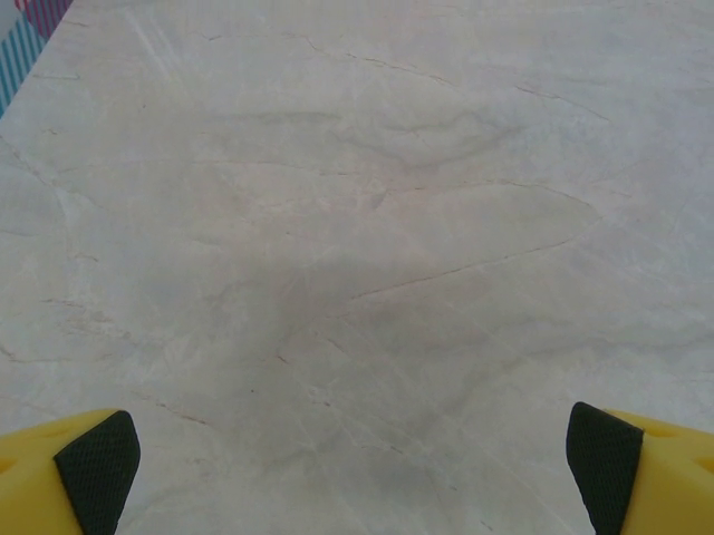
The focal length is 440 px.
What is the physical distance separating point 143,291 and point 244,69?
6.08 inches

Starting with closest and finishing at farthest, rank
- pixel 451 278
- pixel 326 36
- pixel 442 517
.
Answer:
pixel 442 517, pixel 451 278, pixel 326 36

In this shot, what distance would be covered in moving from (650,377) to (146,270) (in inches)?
8.89

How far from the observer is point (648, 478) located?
0.235 feet

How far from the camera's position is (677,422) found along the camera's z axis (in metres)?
0.157

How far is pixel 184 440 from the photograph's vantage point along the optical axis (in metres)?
0.178

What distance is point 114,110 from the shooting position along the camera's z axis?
274mm

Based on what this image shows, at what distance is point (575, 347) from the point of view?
0.569ft

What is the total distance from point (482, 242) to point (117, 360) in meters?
0.174

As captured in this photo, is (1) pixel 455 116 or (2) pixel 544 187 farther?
(1) pixel 455 116

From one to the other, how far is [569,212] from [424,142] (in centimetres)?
7.9

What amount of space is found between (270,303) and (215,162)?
0.095 metres

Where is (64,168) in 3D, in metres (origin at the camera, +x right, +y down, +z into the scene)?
(-0.170, -0.059, 0.257)

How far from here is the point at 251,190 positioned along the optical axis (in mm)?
231

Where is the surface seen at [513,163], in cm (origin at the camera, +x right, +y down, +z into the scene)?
(8.1, -5.2, 21.6)

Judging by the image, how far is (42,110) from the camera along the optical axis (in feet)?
0.933

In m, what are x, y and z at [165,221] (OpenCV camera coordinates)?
(-0.097, -0.025, 0.229)

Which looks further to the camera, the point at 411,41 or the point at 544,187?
the point at 411,41

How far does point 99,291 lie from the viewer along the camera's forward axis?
0.215 metres

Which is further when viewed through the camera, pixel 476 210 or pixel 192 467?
pixel 476 210

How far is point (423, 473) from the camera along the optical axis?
0.161m

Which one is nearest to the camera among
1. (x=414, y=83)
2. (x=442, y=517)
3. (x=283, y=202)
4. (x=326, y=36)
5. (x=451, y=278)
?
(x=442, y=517)

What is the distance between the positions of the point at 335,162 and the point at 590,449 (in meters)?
0.180
